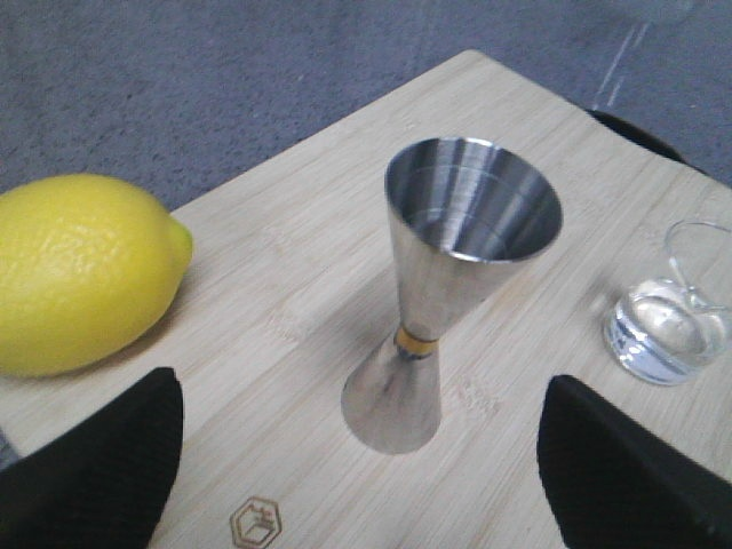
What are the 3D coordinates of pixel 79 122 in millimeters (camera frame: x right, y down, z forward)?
(-174, -78, 344)

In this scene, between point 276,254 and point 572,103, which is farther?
point 572,103

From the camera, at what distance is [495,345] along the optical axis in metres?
0.259

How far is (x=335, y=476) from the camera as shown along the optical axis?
0.686ft

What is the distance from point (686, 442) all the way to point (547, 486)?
16.7 centimetres

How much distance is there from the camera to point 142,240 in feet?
0.647

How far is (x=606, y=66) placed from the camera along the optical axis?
0.492 meters

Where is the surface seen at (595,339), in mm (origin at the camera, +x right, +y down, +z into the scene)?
(109, 42, 271)

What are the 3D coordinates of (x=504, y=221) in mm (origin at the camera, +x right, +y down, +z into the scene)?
(39, -8, 159)

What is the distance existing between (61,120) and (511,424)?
30.6cm

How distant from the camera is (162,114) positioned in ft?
1.183

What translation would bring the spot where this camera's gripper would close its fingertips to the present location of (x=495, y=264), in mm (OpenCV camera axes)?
(31, -30, 16)

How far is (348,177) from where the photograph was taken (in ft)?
1.055

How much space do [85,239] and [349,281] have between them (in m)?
0.120

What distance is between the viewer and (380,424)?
22.1 cm

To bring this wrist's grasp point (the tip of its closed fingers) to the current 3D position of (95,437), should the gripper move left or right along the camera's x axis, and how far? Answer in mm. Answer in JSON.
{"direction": "left", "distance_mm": 40}

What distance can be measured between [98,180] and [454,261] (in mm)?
137

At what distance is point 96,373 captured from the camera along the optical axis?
8.67 inches

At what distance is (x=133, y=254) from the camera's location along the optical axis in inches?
7.63

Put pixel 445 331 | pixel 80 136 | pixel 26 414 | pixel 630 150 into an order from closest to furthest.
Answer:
1. pixel 445 331
2. pixel 26 414
3. pixel 80 136
4. pixel 630 150

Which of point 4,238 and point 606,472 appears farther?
point 4,238

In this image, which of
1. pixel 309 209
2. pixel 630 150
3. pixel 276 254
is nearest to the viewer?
pixel 276 254

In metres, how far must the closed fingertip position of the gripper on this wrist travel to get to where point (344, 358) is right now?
0.128

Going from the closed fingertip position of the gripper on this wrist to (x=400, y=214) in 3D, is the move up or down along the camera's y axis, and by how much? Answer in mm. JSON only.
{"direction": "up", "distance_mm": 43}

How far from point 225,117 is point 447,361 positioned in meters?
0.222

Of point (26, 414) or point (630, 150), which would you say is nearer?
point (26, 414)

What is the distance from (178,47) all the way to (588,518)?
1.347 ft
